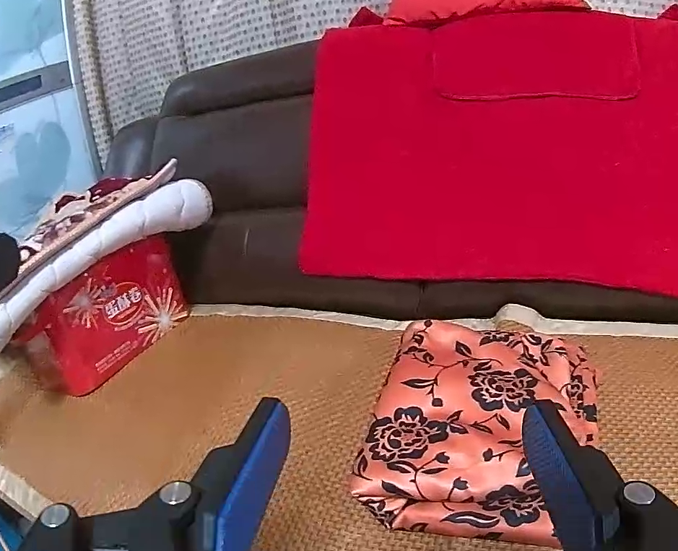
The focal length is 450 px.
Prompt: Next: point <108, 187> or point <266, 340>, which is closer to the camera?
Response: point <266, 340>

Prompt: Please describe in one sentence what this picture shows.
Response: Two black and blue gripper fingers are positioned near a folded orange fabric with a black floral pattern, which lies on a woven mat in front of a dark sofa backrest draped with a red cloth.

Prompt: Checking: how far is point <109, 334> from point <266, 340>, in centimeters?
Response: 27.7 centimeters

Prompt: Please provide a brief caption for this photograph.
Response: Gripper near folded floral fabric on a sofa

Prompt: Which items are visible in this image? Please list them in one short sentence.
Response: The image shows a dark sofa, a red cloth, a woven mat, a folded orange floral fabric, a red printed box with folded textiles on it, a patterned curtain and two gripper fingers.

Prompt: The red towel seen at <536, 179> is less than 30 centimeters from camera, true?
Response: no

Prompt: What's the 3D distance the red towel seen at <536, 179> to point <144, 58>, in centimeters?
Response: 117.3 centimeters

